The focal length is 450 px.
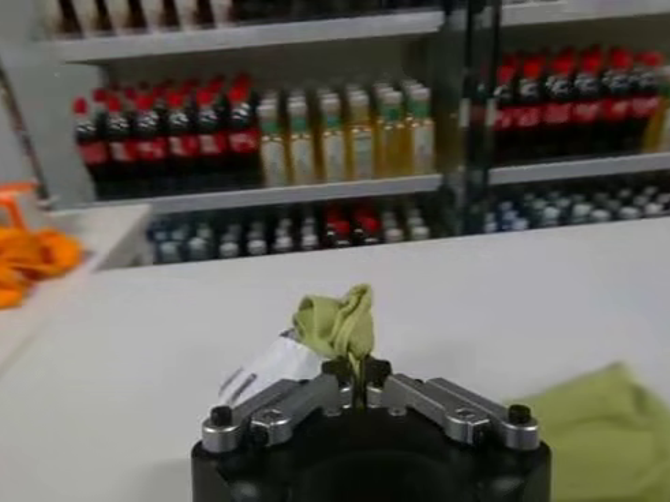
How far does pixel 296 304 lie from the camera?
0.505 metres

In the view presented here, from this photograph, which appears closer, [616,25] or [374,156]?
[374,156]

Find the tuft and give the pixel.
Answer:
[337,323]

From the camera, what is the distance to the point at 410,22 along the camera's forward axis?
972mm

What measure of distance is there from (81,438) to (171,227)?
0.970 m

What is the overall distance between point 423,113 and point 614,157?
1.625ft

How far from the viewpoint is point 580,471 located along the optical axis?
297mm

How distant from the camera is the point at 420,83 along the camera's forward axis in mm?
1181

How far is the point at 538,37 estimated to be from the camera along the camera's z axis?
1281 millimetres

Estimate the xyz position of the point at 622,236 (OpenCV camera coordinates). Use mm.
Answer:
(382, -19, 599)

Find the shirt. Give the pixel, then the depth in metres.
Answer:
[621,429], 0.324 metres

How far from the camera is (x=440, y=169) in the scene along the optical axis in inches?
43.34

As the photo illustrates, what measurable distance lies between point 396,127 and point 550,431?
863 millimetres

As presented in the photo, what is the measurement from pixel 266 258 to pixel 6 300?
325 mm

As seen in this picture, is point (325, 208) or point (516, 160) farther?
point (325, 208)

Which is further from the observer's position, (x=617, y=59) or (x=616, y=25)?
(x=616, y=25)

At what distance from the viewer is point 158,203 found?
3.507ft

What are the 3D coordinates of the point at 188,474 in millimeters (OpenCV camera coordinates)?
(-105, 161, 318)

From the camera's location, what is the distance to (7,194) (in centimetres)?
68.2
